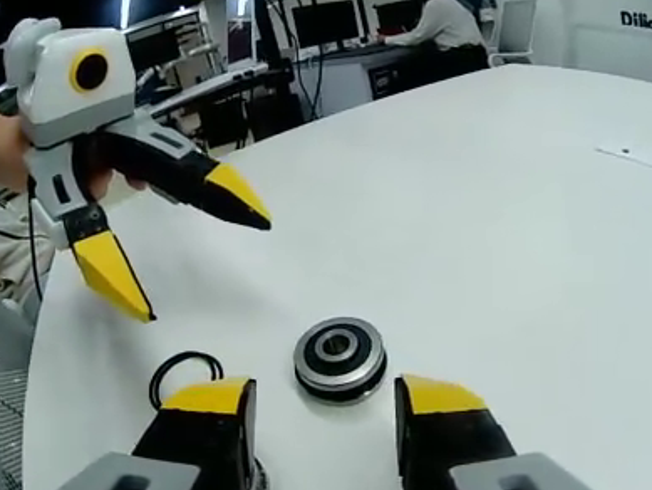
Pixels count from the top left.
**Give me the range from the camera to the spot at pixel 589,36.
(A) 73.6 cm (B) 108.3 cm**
A

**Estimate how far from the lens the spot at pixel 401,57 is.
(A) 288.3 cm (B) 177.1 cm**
B

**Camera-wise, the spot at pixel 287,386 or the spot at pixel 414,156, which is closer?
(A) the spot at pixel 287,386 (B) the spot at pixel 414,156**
A

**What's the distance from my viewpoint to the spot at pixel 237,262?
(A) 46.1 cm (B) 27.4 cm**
B

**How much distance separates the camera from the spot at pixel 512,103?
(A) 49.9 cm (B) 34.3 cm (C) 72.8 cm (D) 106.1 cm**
A

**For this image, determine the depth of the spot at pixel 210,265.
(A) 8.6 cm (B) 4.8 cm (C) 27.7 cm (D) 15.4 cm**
C

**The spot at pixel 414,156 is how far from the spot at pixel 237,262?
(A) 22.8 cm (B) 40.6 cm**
A

